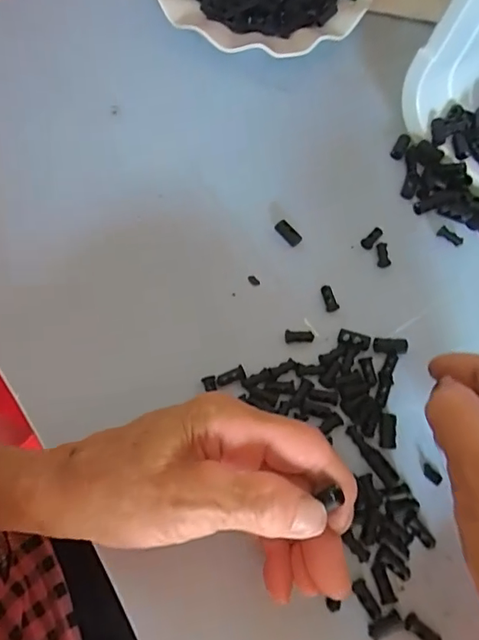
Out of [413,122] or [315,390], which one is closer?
[315,390]

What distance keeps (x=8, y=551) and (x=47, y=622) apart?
0.169 ft

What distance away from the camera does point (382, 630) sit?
0.811 feet

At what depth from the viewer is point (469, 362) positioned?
0.772 feet

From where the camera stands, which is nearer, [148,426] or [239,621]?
[148,426]

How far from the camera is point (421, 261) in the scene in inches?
12.61

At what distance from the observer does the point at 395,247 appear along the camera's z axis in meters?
0.322

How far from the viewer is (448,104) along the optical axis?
0.345 meters

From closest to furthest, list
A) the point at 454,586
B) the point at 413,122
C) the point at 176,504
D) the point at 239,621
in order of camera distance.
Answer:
1. the point at 176,504
2. the point at 454,586
3. the point at 239,621
4. the point at 413,122

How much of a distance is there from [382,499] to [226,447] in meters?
0.103

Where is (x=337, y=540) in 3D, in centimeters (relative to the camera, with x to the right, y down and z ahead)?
(4.0, 9.1, 21.9)

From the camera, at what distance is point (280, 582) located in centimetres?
22.5

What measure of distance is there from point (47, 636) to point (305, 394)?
230 millimetres

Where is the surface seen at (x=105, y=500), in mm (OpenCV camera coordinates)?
(-52, 69, 197)

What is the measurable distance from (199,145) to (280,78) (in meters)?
0.110

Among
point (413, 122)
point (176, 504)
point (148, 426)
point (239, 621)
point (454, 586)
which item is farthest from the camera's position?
point (413, 122)

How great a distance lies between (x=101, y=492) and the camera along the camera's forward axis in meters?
0.199

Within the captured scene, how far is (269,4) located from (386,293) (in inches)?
9.37

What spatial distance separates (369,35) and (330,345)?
9.68 inches

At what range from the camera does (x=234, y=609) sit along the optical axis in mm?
302

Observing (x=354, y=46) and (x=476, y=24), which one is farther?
(x=354, y=46)

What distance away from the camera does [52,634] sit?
33.3 cm

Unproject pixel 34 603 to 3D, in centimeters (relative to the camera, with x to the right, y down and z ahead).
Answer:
(-13.6, 18.6, 33.9)
